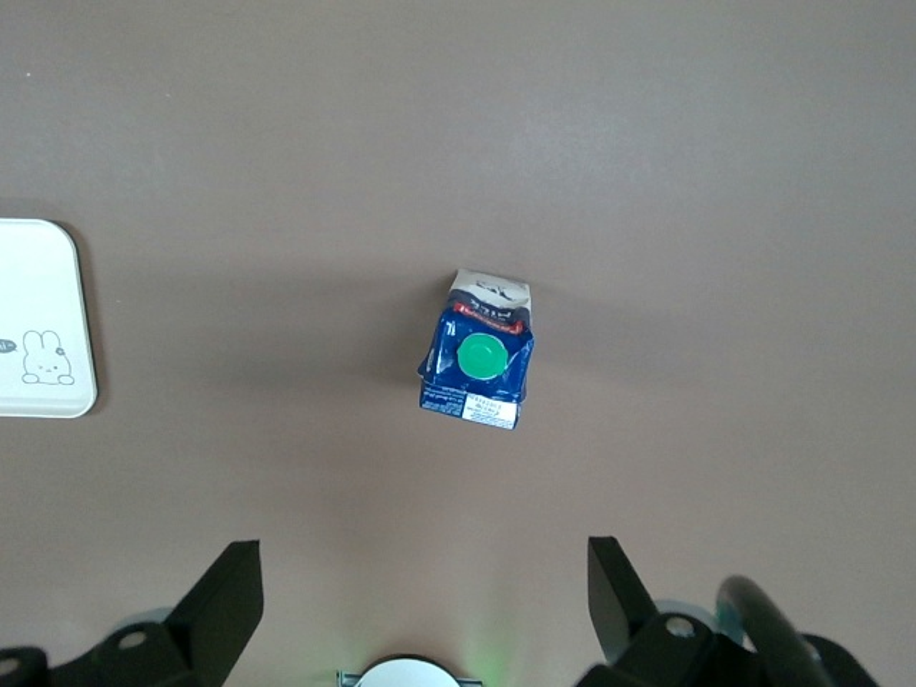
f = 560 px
In the image from the wrist camera, what shift lines the gripper up on the blue milk carton located at (473, 371)?
(a) 2.1 cm to the left, then 1.5 cm up (b) 2.1 cm to the right, then 1.5 cm up
b
Along the approach vector, what's the offset from the TCP to the blue milk carton located at (473, 371)?
(a) 22.9 cm (b) 38.0 cm
a
